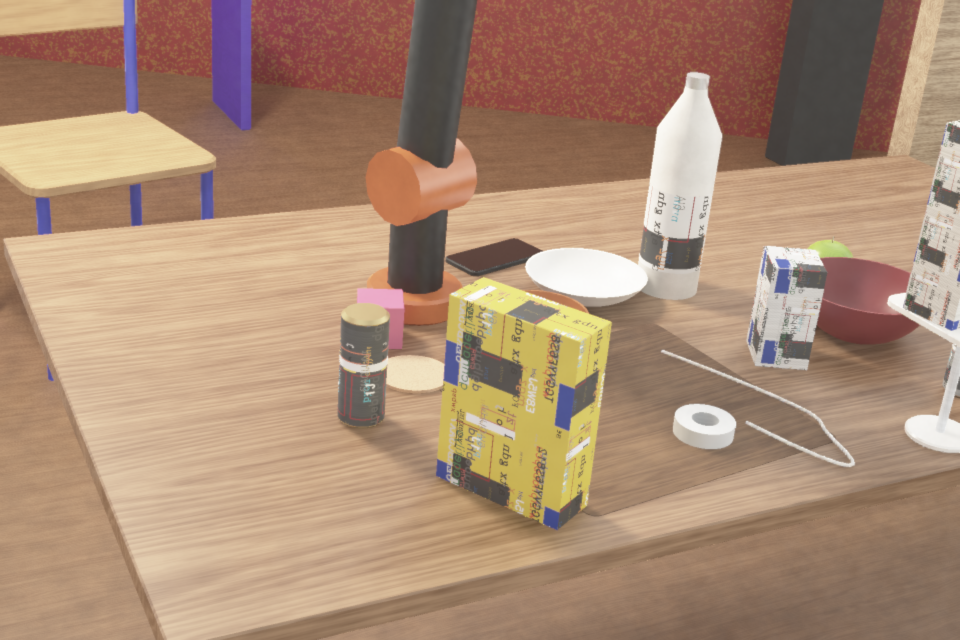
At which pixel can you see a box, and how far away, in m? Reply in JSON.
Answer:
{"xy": [521, 400], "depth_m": 1.283}

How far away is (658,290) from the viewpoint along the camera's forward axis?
185.0 cm

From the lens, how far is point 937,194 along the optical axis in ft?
4.690

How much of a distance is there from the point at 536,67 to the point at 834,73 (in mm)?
1110

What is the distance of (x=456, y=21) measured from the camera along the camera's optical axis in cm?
155.3

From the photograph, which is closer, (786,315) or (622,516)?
(622,516)

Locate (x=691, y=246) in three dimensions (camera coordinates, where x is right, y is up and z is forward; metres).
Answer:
(0.294, 0.102, 1.822)

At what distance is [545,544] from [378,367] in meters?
0.282

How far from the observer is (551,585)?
2.382 meters

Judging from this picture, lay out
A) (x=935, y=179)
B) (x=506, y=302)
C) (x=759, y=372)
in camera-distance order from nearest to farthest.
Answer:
(x=506, y=302) → (x=935, y=179) → (x=759, y=372)

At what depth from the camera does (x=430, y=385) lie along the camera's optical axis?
1.556 meters

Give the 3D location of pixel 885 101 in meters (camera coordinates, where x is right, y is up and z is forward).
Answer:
(1.524, 0.821, 4.931)

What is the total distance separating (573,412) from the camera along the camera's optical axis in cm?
125.5

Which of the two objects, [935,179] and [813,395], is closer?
[935,179]

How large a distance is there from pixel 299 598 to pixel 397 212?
615 mm

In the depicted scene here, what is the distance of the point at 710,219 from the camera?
85.07 inches

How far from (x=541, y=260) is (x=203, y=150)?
1.367m

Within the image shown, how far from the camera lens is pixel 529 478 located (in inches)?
51.54
